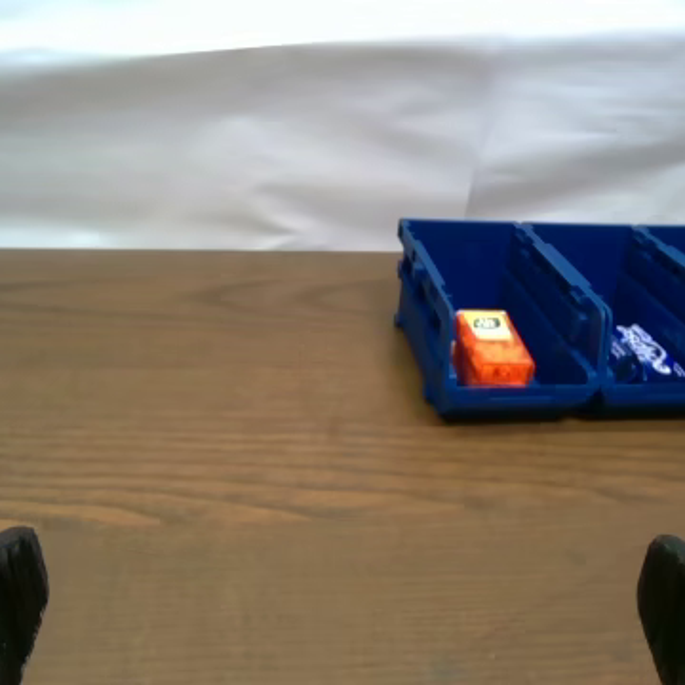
the orange candy grasp width ... 2 in
the orange candy at x=489, y=347 → the tray at x=644, y=398 length ... 4 in
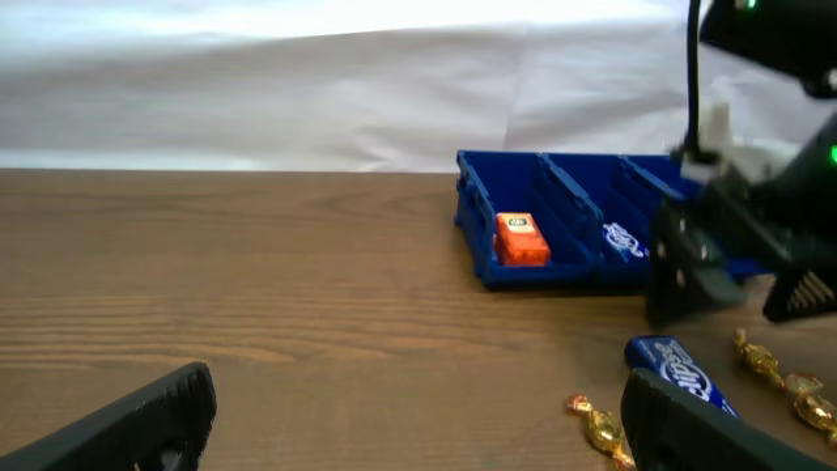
the small orange wrapped candy at x=519, y=241 grasp width ... 2 in
the blue-wrapped candy at x=623, y=241 → the small orange wrapped candy at x=519, y=241 length ... 5 in
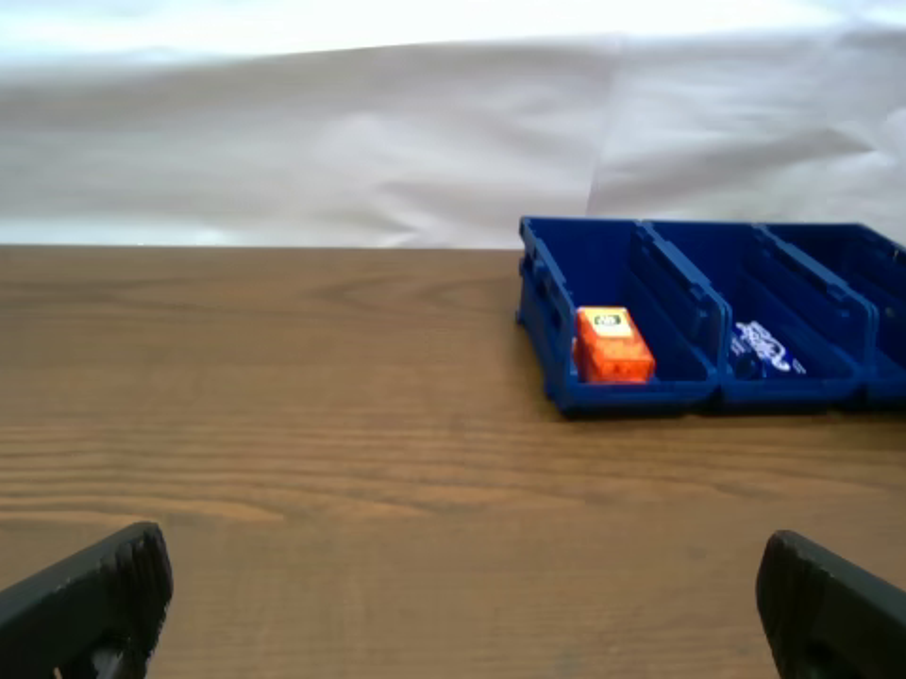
the tray at x=805, y=393 → the orange candy at x=614, y=344 length ... 5 in
